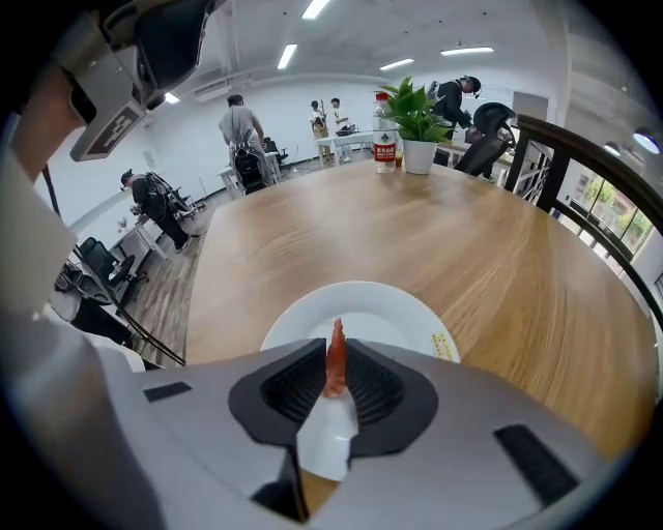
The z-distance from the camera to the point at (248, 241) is 0.26 meters.
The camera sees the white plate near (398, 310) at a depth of 0.12 meters.
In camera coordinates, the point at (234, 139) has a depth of 1.27 meters.
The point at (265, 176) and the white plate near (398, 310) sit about 1.95 meters from each other.
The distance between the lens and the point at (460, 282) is 0.14 meters.
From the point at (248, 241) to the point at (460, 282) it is 0.31 meters.
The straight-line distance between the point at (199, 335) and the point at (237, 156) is 1.96 meters.
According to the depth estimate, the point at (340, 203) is 0.30 meters from the camera.
